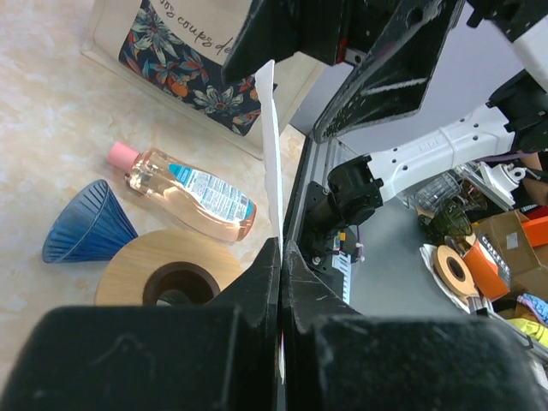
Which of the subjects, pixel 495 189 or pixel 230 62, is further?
pixel 495 189

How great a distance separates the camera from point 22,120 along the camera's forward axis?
0.404 metres

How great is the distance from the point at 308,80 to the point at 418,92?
12.97 inches

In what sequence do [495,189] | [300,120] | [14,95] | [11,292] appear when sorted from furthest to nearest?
[495,189]
[300,120]
[14,95]
[11,292]

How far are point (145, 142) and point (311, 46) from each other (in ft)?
1.057

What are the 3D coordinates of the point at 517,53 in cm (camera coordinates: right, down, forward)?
(24.3, -15.5, 33.6)

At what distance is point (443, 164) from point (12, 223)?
53.6 cm

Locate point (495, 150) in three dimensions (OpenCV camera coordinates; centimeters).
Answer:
(29.9, -7.7, 45.7)

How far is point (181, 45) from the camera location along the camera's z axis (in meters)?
0.447

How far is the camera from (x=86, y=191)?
36.2cm

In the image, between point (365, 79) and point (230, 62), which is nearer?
point (365, 79)

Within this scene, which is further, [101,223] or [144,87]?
[144,87]

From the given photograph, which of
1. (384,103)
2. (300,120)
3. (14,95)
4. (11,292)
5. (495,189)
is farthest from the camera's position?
(495,189)

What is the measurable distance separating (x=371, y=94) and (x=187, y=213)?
0.302 metres

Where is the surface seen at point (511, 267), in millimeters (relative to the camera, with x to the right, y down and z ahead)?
(1724, 455, 2446)

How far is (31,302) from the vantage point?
1.026ft

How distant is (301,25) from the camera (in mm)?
259

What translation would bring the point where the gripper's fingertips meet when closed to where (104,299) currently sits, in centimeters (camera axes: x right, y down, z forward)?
(-11.6, 4.2, 6.9)

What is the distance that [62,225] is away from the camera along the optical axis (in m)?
0.359

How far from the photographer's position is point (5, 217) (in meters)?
0.338

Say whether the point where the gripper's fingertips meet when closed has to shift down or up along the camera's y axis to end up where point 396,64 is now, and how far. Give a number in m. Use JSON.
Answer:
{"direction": "up", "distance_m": 0.104}

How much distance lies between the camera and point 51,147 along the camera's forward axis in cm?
40.6

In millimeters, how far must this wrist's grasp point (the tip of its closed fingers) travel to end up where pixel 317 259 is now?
413

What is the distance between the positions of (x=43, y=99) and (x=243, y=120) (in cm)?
28.0

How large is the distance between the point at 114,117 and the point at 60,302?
27.7cm

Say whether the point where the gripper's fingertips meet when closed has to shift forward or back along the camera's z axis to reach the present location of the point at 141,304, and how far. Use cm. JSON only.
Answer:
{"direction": "forward", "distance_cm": 8.1}

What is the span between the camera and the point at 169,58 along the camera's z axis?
1.555ft
